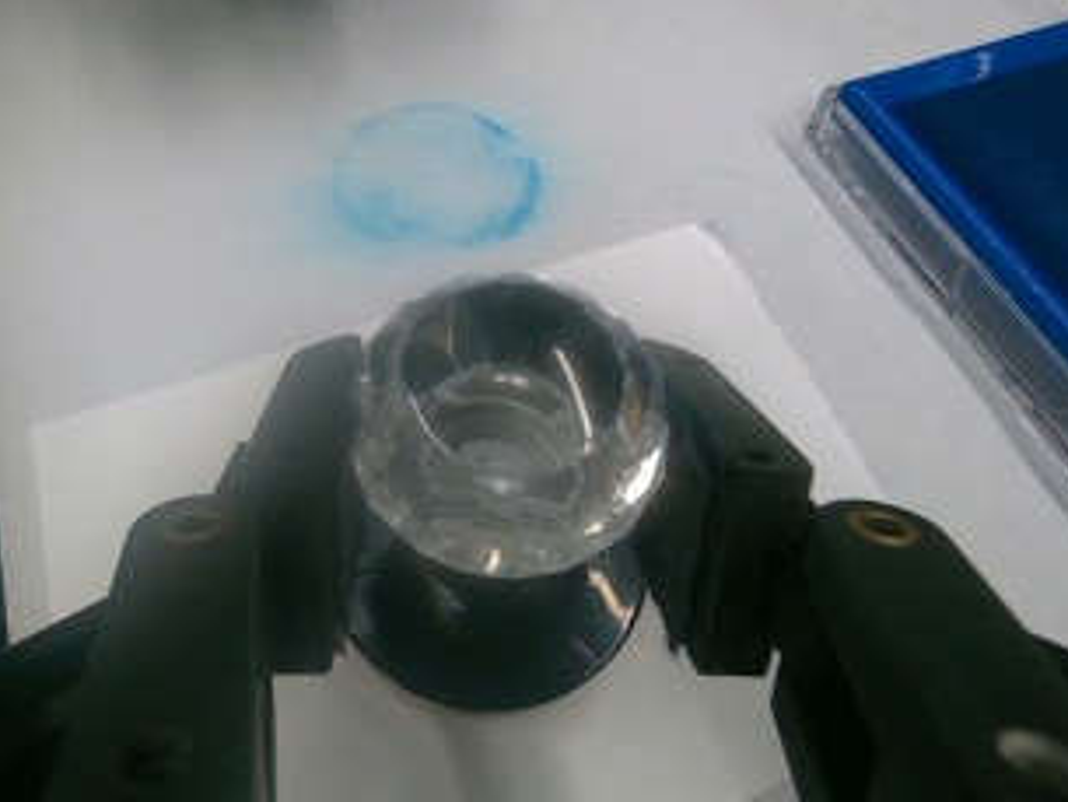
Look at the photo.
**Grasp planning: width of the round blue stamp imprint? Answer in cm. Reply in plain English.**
Just about 4.9 centimeters.

